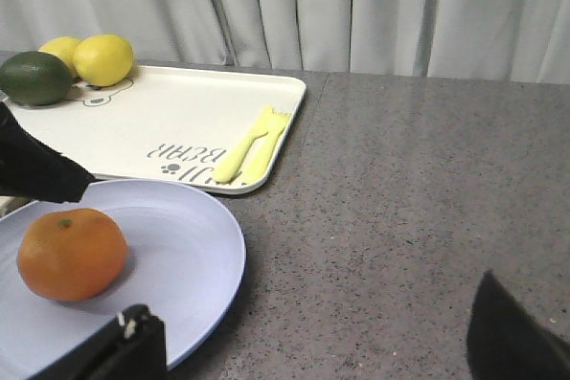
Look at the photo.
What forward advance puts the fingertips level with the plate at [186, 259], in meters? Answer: 0.257 meters along the approach axis.
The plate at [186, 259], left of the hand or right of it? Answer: The answer is left.
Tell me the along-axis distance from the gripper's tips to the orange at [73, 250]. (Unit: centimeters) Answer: That'd be 20.2 centimeters.
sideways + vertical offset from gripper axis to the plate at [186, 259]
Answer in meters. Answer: The sideways and vertical offset from the gripper's axis to the plate at [186, 259] is 0.103 meters left and 0.111 meters down.
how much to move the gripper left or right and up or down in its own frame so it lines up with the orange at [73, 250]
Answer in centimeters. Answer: Move the gripper 16.6 centimeters left and 7.6 centimeters down.
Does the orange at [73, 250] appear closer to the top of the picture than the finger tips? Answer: Yes.
